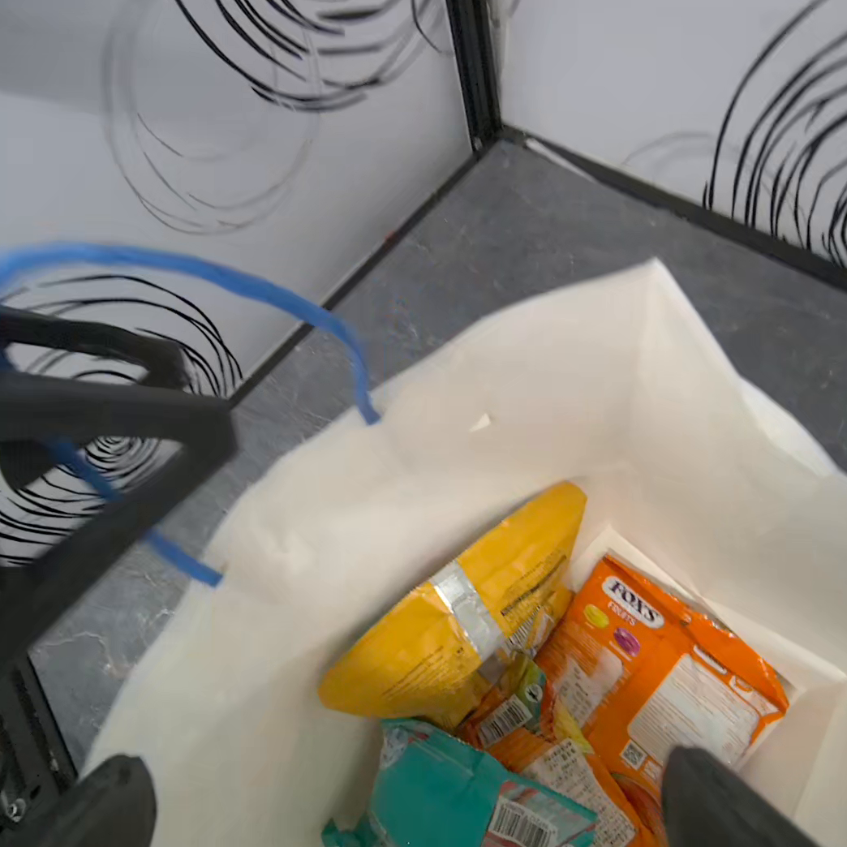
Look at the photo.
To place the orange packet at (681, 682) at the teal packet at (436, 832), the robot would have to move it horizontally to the left in the image.
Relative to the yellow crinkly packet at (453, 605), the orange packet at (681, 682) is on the right in the image.
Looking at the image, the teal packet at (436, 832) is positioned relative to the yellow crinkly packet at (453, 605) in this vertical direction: down.
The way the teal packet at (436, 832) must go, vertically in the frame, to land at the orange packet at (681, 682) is up.
